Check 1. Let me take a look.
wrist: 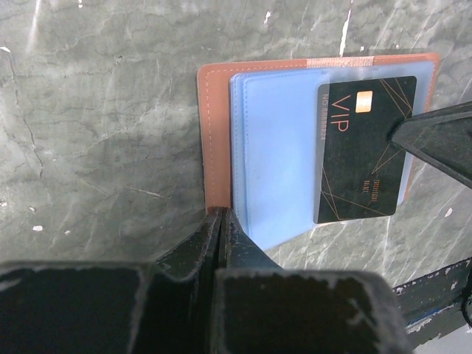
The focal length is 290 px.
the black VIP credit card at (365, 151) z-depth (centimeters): 16.8
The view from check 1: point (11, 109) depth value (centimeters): 10.1
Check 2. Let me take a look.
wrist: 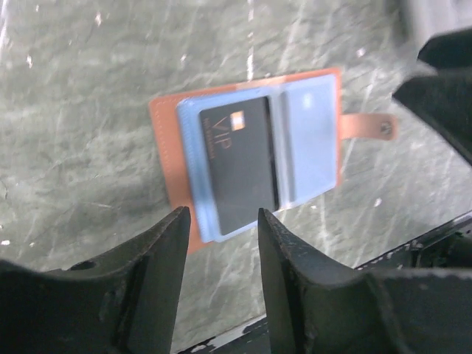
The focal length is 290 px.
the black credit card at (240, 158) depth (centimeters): 19.0
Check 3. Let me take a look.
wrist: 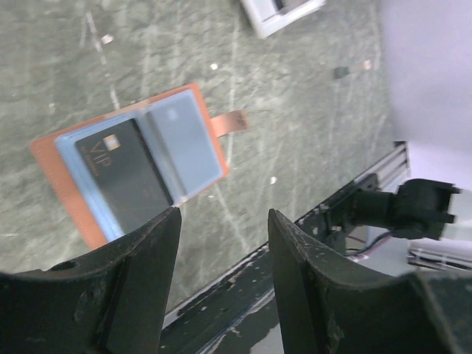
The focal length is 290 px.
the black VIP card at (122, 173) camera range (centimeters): 23.7
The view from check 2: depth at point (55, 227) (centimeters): 15.3
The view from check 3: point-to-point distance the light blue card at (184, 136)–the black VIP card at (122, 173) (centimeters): 7.0
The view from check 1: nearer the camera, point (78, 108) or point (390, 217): point (78, 108)
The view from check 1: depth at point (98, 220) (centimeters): 12.8
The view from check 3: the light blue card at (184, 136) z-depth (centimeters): 27.8
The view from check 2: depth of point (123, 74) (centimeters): 15.4
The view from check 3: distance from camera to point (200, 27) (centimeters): 29.9
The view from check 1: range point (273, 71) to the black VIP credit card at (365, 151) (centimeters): 7.5
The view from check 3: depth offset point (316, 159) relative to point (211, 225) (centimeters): 13.4
